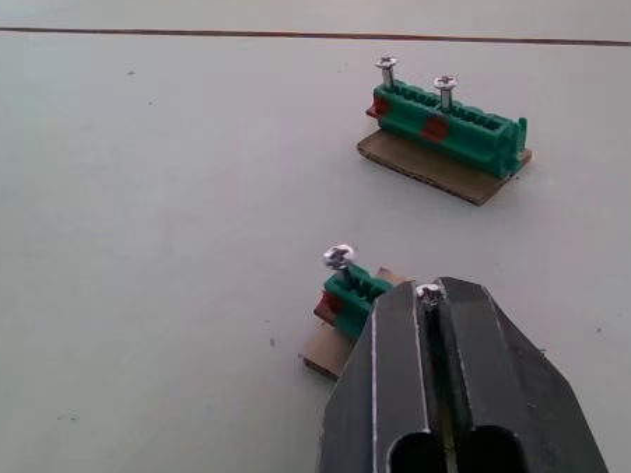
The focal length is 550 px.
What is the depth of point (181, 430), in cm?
11.0
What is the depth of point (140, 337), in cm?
12.6
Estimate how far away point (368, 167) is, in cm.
16.6
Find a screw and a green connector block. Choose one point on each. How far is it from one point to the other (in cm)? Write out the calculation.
Screw: at (386, 63), depth ≈ 16.1 cm
Green connector block: at (470, 135), depth ≈ 15.0 cm
Gap in the image plane ≈ 3.3 cm
Depth gap = 16.1 − 15.0 = 1.1 cm
Total distance = √(gap in the image plane² + depth gap²) = √(3.3² + 1.1²) = 3.5 cm
